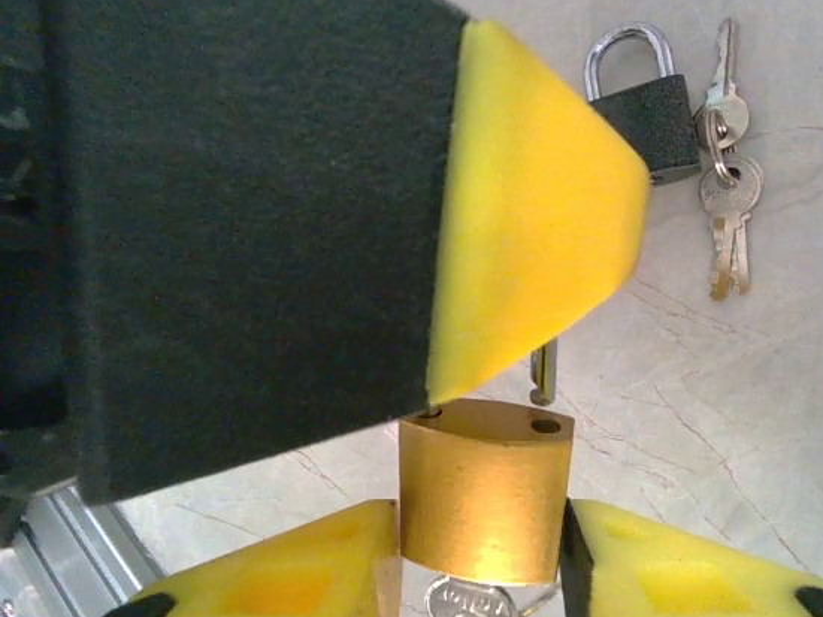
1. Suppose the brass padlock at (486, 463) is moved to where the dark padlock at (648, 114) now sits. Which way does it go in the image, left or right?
Right.
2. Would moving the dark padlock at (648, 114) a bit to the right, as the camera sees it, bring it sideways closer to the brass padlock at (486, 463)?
No.
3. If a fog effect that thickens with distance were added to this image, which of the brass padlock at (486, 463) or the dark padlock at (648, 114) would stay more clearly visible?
The brass padlock.
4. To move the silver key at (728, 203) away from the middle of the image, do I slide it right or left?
Right.
